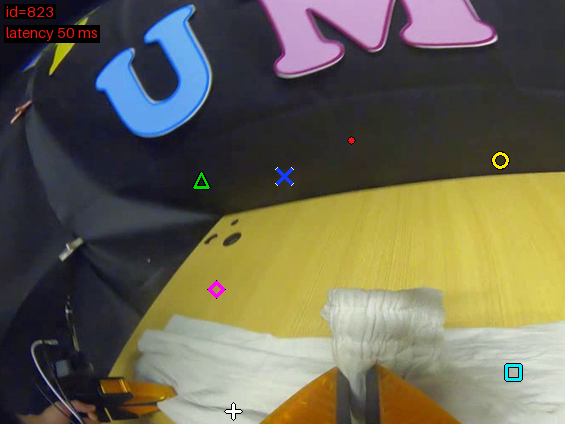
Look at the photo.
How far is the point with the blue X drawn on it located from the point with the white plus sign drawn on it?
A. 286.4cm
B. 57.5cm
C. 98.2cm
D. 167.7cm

B

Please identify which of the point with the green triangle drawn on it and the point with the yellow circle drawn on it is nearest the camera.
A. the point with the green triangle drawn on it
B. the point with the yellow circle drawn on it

B

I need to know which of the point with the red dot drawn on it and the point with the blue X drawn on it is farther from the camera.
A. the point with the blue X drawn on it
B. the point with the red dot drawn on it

A

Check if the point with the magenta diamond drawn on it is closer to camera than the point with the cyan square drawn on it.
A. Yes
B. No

B

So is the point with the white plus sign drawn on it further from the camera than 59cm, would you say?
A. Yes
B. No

B

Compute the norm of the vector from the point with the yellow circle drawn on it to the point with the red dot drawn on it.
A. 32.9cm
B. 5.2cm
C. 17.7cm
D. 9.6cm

A

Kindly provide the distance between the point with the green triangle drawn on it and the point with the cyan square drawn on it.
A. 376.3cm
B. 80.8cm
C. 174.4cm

B

